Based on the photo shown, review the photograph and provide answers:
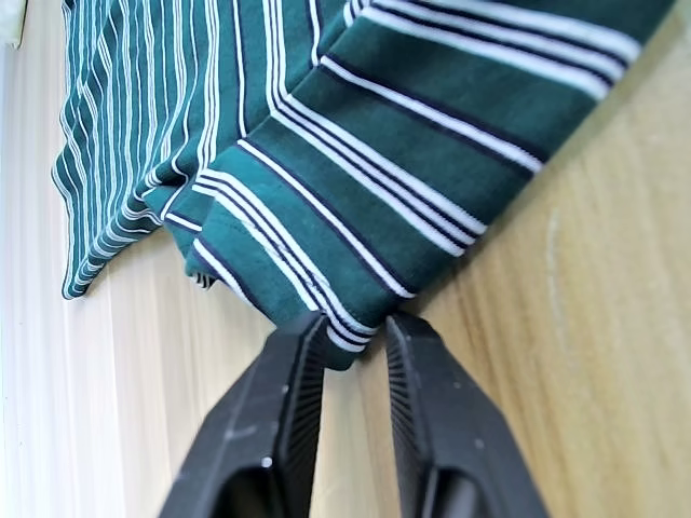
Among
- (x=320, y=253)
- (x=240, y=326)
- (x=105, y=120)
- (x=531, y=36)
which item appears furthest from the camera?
(x=105, y=120)

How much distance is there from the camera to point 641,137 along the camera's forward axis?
6.3 cm

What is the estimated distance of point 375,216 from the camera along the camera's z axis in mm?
90

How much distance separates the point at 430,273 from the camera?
86 millimetres

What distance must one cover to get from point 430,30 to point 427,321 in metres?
0.07

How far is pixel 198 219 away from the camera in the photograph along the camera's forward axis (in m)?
0.14

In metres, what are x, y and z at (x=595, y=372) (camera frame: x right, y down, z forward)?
(0.052, 0.020, 0.070)

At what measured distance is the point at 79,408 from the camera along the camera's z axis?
0.27 metres

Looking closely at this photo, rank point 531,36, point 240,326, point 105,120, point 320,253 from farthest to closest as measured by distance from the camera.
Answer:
1. point 105,120
2. point 240,326
3. point 320,253
4. point 531,36

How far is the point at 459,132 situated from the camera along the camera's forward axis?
7.6 cm

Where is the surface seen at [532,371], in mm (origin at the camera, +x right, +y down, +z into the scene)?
(43, 22, 78)

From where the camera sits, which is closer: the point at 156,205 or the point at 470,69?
the point at 470,69

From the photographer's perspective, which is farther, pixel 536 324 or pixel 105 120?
pixel 105 120

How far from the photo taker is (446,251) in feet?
0.27

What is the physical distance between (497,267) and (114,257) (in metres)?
0.25

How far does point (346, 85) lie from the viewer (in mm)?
88

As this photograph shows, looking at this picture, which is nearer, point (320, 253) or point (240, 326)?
point (320, 253)

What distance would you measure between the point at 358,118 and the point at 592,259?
66mm

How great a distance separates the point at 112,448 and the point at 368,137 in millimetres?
270

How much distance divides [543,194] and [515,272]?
0.02 meters

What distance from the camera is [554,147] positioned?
0.07 meters

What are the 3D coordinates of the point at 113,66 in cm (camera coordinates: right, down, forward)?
(-16.8, -15.2, 23.0)

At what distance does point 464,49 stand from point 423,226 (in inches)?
1.53
